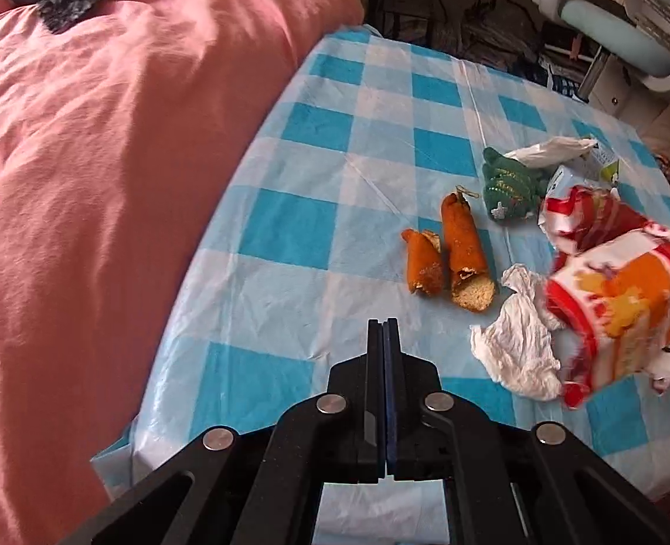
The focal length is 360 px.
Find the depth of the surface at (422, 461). 2.6 inches
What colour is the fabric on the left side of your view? The fabric on the left is a pinkish coral colour.
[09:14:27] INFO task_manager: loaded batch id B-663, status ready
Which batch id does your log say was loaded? B-663
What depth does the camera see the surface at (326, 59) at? 13.9 inches
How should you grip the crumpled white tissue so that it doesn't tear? Gently, with a light pinch.
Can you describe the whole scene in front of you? A table with a checked covering holds two orange-brown pieces, a small stuffed toy, crumpled tissue and a shiny printed packet. Fabric is draped along the left side, and my dark gripper jaws reach in from the bottom. The background beyond the table is dim and cluttered.
